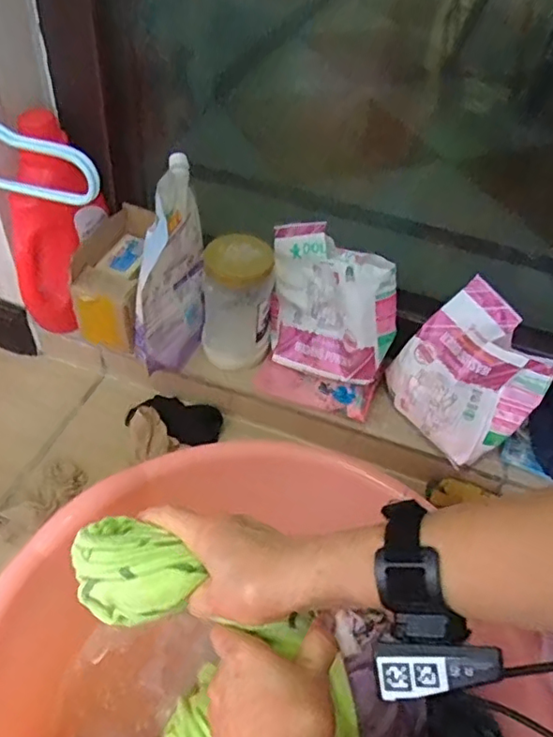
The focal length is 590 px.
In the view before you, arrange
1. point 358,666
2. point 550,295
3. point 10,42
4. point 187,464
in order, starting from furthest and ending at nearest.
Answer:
1. point 550,295
2. point 10,42
3. point 187,464
4. point 358,666

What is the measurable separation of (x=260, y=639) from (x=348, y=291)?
46.1cm

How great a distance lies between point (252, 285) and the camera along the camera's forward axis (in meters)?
0.803

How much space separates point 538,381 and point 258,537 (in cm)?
49.7

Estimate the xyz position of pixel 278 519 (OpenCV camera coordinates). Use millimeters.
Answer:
(2, 161, 624)

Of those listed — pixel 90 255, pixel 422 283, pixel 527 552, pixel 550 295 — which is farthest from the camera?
pixel 422 283

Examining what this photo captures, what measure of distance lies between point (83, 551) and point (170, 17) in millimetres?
1181

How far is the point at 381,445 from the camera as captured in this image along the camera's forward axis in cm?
82.1

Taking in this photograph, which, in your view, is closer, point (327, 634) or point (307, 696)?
point (307, 696)

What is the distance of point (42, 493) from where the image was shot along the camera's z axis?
2.497 ft

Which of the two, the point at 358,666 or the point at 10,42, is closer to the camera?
the point at 358,666

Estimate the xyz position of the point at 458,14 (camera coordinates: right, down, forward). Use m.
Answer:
(0.627, -1.218, 2.032)

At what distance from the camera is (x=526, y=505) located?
0.297 m

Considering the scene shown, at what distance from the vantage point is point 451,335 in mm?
771

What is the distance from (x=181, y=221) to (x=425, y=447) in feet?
1.456

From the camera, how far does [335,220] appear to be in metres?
1.199

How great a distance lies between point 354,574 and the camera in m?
0.338

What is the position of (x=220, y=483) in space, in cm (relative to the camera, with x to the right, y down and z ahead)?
(-5.9, 12.2, 62.3)

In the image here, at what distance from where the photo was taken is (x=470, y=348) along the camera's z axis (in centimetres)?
74.4

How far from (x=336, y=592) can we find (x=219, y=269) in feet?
1.679

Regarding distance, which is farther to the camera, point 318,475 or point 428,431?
point 428,431

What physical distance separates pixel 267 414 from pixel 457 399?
0.891ft

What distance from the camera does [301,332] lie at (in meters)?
0.850
